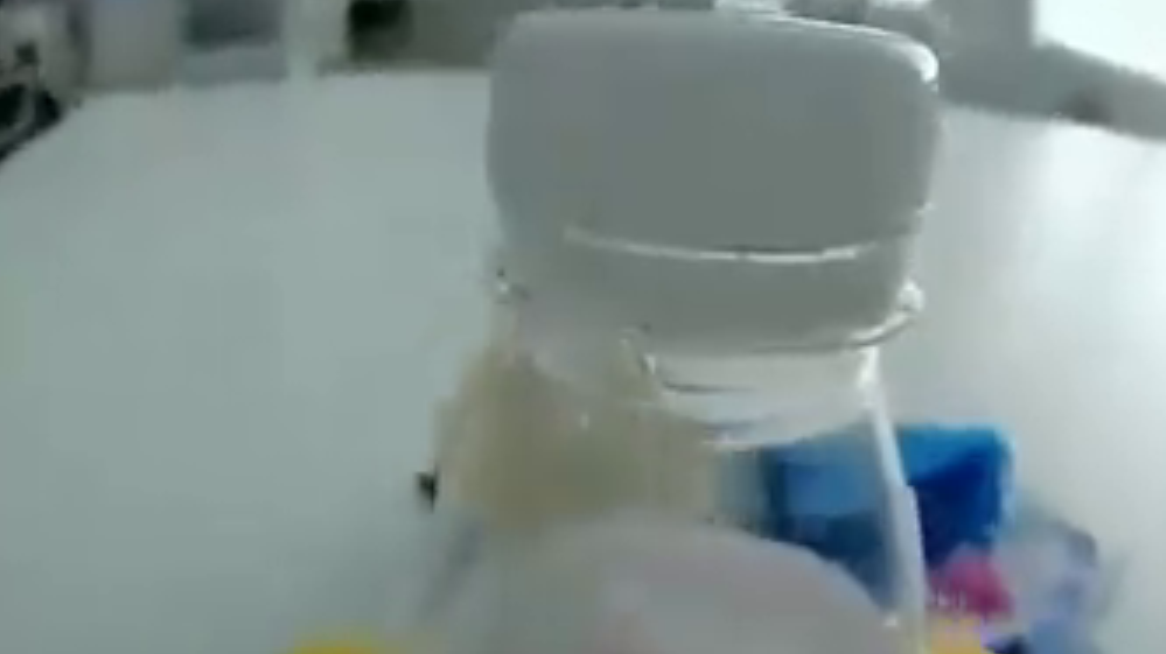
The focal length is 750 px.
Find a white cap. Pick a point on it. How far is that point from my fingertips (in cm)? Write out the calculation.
Where the fingertips would meet: pixel (616, 611), depth ≈ 12.4 cm
White cap: pixel (709, 173), depth ≈ 5.7 cm
Ahead = object depth − fingertip depth = 5.7 − 12.4 = -6.7 cm
Right of the fingertips ≈ 0.9 cm
Down from the fingertips ≈ -6.2 cm
Straight-line distance = √(ahead² + right² + down²) = √((-6.7)² + 0.9² + (-6.2)²) = 9.2 cm
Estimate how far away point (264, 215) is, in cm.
47.9
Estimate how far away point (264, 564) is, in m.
0.221
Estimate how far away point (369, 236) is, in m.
0.463
